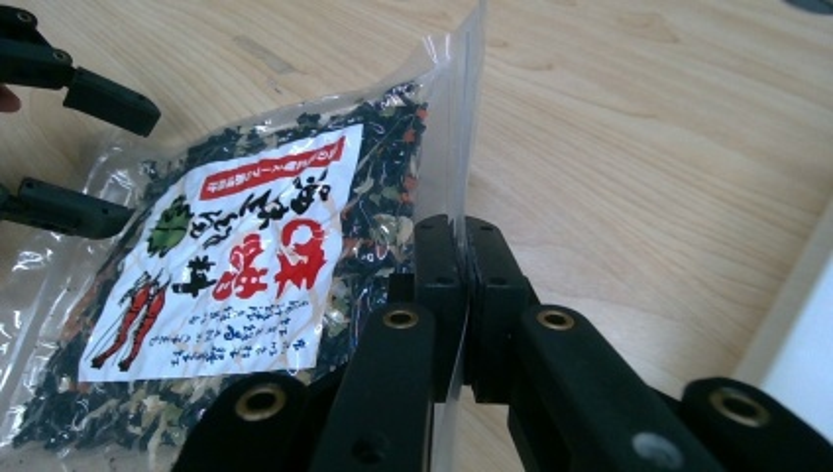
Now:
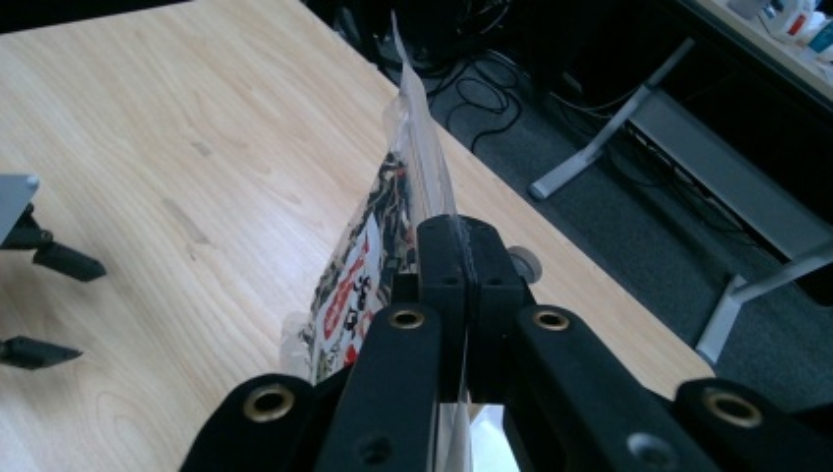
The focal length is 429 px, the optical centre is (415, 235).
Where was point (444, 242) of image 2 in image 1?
on the gripper
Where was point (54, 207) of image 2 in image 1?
[117, 74]
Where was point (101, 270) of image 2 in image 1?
[152, 107]
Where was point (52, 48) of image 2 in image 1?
out of view
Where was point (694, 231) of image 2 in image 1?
out of view
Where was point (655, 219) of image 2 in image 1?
out of view
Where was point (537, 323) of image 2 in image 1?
on the gripper
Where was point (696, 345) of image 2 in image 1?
out of view
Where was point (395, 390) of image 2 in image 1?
on the gripper
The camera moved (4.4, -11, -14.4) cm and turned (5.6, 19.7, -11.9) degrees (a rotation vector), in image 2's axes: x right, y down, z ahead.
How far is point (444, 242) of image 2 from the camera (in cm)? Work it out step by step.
Same point in image 1: it moves with the camera, so can't triangulate
Estimated depth ≈ 9.6 cm
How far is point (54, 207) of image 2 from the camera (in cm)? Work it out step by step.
Same point in image 1: (117, 74)
Lens distortion: small
With the camera's turn undone = (117, 74) rotated by (-5.6, -19.7, 11.9) degrees = (-100, -23)
Parallax in y = -23 - 207 = -230 px
Pixels from centre = -23 - 235 = -258 px
Depth = (focal length * move down - pixels from centre * move ahead) / parallax = (429 * (-11) - (-258) * (-14.4)) / (-230) = (-4719 - 3715.2) / (-230) = -8434.2 / (-230) = 36.7 cm
